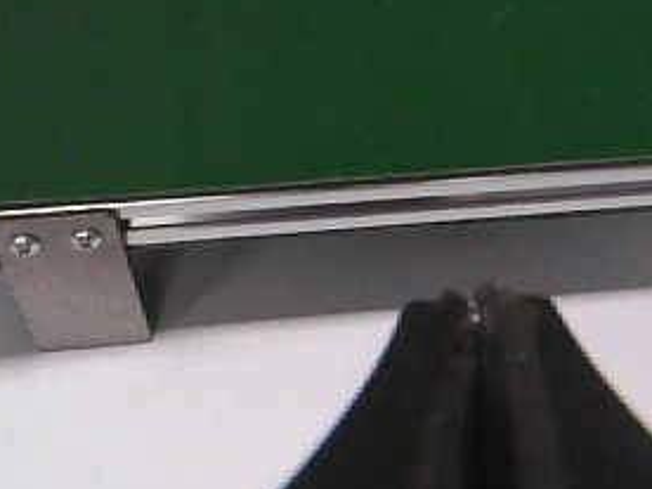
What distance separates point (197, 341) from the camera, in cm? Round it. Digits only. 37
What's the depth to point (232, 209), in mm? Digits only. 320
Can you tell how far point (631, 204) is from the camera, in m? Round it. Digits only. 0.33
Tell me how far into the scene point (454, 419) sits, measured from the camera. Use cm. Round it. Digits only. 9
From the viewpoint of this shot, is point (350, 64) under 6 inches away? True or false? False.
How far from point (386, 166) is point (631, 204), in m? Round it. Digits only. 0.07
